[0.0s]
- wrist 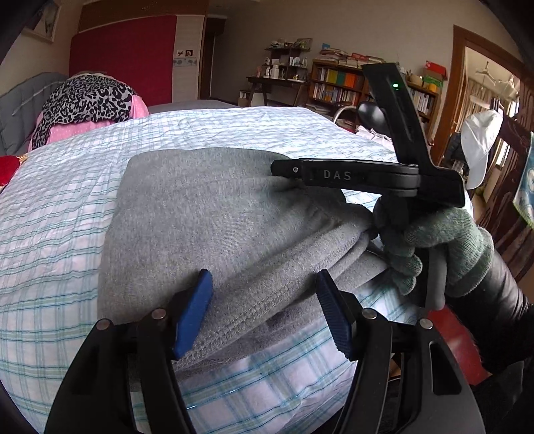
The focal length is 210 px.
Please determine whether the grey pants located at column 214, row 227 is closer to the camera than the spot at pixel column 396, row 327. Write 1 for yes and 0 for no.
0

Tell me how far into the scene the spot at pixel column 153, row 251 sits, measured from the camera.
12.8 centimeters.

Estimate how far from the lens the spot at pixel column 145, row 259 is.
12.3 centimeters from the camera.

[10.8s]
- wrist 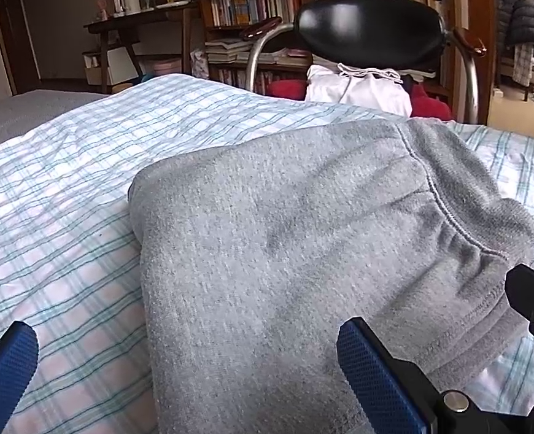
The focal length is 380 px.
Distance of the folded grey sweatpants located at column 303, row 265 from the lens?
Maybe 20.4 centimeters.

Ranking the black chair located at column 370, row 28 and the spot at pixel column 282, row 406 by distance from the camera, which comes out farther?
Farther: the black chair located at column 370, row 28

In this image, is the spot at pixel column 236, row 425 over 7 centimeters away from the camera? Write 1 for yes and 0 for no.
1

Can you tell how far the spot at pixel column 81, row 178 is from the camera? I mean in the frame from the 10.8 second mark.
The spot at pixel column 81, row 178 sits about 44.0 centimeters away.

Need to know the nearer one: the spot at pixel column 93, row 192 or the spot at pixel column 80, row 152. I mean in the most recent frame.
The spot at pixel column 93, row 192 is nearer the lens.

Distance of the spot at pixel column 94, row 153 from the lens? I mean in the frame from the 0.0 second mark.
About 38.4 centimeters.

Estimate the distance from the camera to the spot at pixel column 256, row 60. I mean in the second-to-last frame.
I'd estimate 304.5 centimeters.

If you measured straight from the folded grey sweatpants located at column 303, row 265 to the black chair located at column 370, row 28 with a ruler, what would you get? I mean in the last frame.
My estimate is 98.1 centimeters.

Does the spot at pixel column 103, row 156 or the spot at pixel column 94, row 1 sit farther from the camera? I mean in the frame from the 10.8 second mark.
The spot at pixel column 94, row 1 is further away.

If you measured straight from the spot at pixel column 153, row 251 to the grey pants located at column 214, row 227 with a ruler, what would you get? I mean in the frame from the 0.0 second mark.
Approximately 4.9 centimeters.

